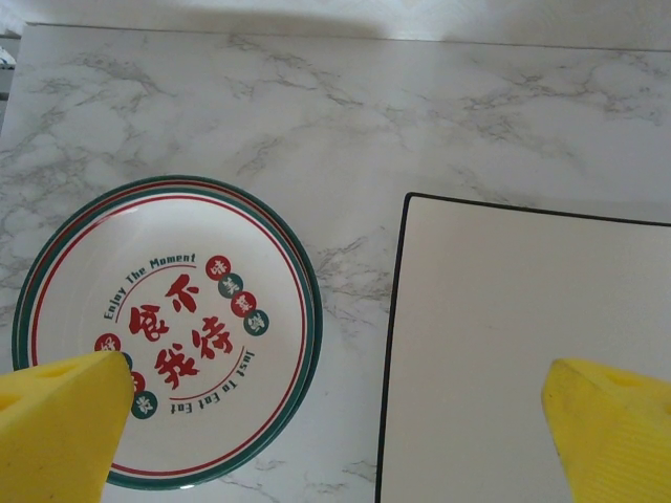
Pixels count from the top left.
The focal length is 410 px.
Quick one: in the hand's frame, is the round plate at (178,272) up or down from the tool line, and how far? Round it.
down 3 in

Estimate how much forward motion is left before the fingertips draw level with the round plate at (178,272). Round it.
6 in

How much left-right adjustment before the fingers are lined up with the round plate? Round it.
left 4 in

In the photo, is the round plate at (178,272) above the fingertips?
yes

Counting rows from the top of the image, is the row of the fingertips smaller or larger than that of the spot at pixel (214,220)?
larger

